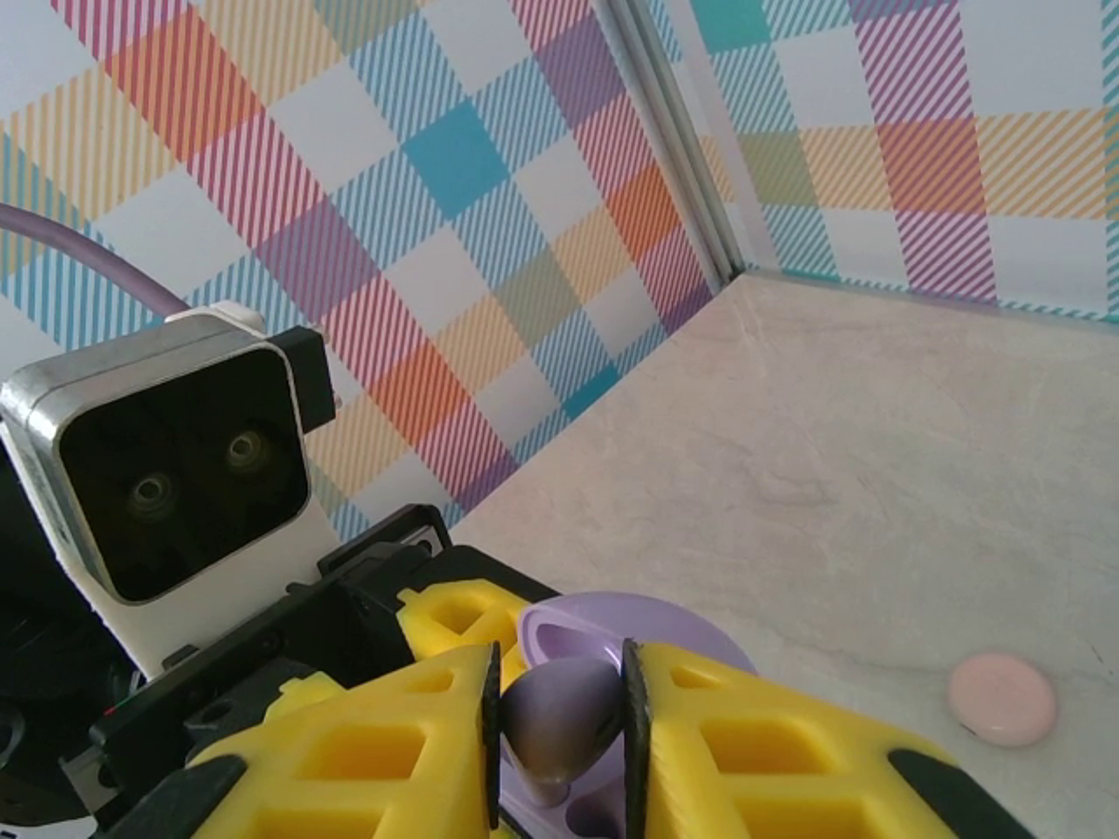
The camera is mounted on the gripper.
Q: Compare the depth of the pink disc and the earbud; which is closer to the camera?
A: earbud
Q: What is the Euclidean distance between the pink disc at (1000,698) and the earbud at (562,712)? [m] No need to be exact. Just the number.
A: 0.39
